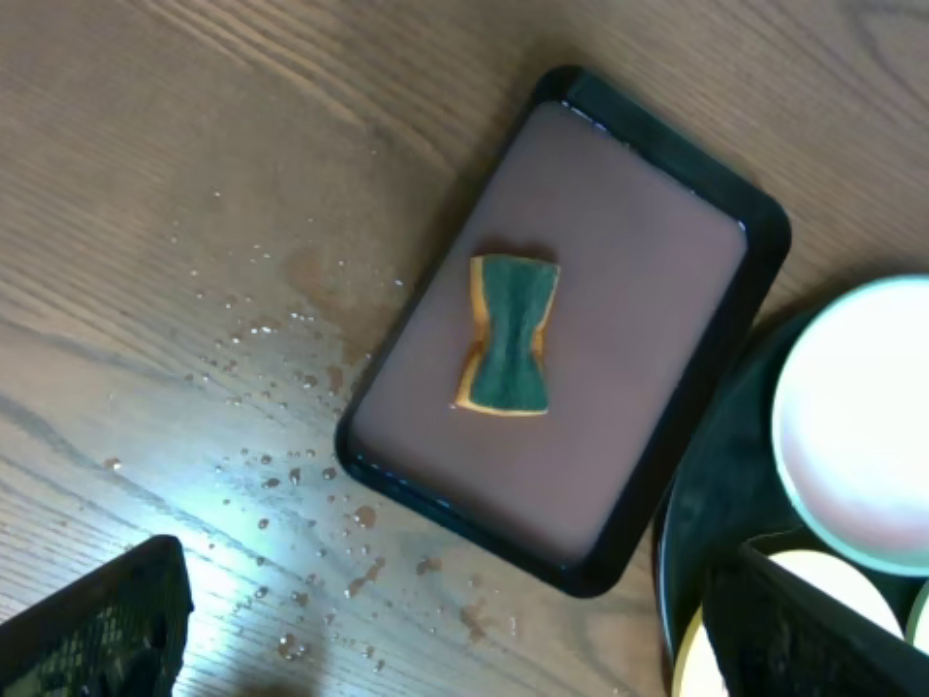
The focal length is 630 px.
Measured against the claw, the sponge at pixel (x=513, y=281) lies right.
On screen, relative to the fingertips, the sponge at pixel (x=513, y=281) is higher.
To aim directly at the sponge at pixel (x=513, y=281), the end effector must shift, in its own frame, down.
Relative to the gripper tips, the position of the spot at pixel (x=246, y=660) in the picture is lower.
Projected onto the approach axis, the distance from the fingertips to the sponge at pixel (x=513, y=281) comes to 11 inches.
